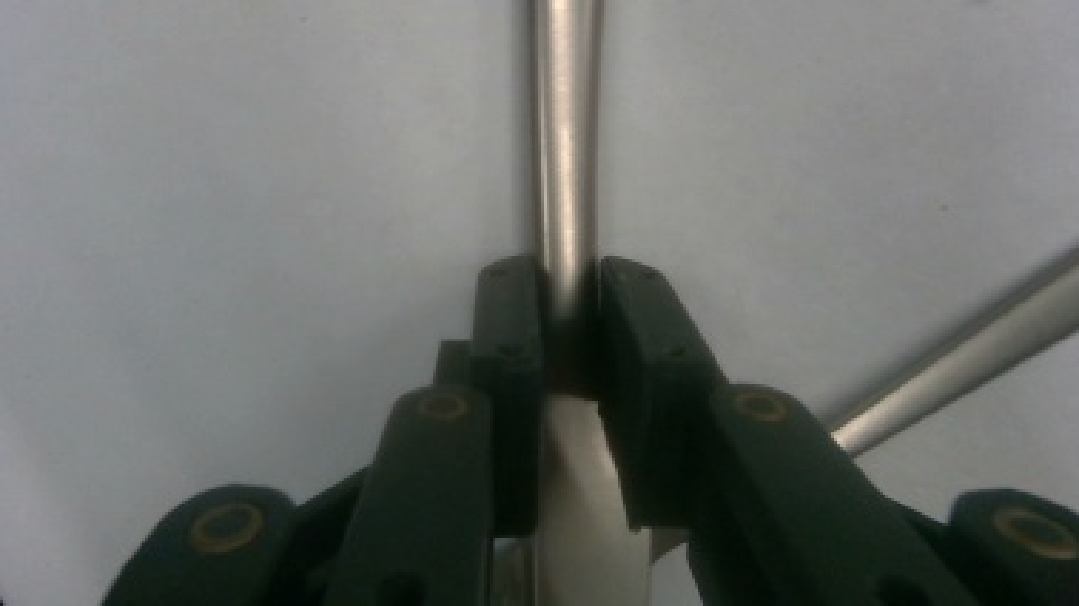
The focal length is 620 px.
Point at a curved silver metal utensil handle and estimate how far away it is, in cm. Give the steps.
Pixel: (1069, 300)
Opposite edges: (970, 327), (1001, 372)
Size in pixels = sqrt((1001 - 970)^2 + (372 - 327)^2) = 55 px
Physical size ≈ 1.0 cm
Distance = focal length * physical size / size in pixels = 620 * 1.0 / 55 = 11.3 cm
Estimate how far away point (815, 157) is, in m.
0.111
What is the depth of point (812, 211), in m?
0.111
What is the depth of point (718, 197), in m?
0.110
